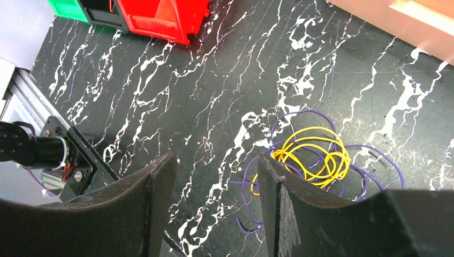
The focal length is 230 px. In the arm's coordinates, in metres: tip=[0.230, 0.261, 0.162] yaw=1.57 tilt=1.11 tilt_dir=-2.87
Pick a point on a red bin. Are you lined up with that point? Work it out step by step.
Red bin: at (172, 22)
Where the gripper would land if it went straight down: (276, 163)
Error right in the picture ≈ -0.120 m
Error up in the picture ≈ 0.191 m
Picture right, in the arm's axes = (cos(yaw), sin(yaw)) = (cos(1.57), sin(1.57)) = (0.001, 1.000)
Picture up, in the arm's axes = (-sin(yaw), cos(yaw)) = (-1.000, 0.001)
Move = error right × picture right + error up × picture up = -0.120 × (0.001, 1.000) + 0.191 × (-1.000, 0.001) = (-0.191, -0.120) m
Goal = tip + move = (0.230, 0.261) + (-0.191, -0.120) = (0.039, 0.141) m
Distance to move = √((-0.191)² + (-0.120)²) = 0.226 m
Lined up (within 0.02 m)? 0.226 ≥ 0.02, so no
